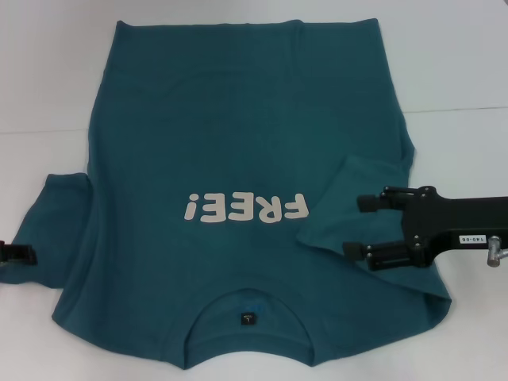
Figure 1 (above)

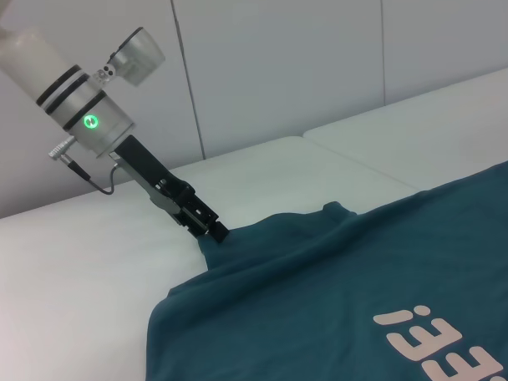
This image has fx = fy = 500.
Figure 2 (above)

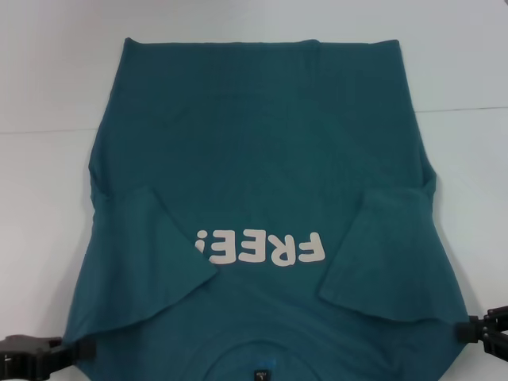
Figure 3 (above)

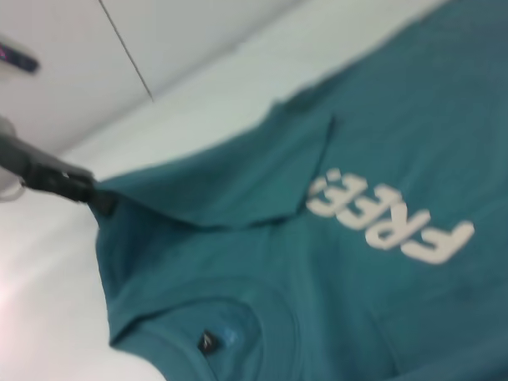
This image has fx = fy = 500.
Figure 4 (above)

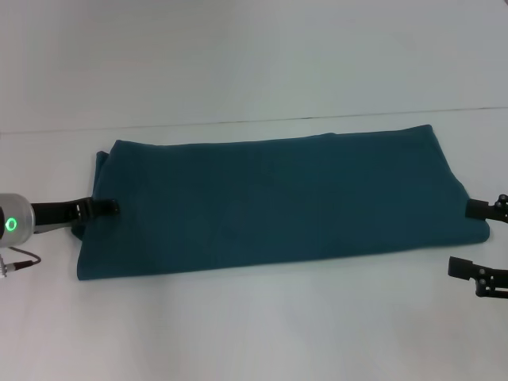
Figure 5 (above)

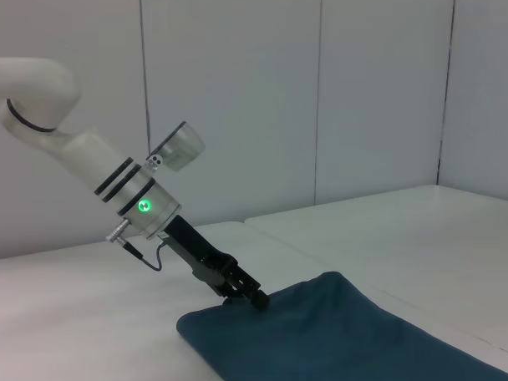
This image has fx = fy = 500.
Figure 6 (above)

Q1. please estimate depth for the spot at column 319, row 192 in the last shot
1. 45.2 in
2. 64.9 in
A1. 1

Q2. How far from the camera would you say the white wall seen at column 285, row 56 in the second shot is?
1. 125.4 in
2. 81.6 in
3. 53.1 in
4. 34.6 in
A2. 4

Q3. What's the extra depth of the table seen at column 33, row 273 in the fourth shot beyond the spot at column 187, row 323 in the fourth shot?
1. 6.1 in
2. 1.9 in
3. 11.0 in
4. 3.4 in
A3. 1

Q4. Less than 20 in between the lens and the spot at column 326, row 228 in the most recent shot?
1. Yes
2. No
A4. 2

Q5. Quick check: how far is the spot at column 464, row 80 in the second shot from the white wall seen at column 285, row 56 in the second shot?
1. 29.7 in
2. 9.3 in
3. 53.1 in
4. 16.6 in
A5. 4

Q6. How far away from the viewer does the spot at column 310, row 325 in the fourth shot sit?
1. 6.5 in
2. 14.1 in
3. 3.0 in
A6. 2

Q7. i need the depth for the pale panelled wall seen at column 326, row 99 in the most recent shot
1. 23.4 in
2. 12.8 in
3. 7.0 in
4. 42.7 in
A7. 4

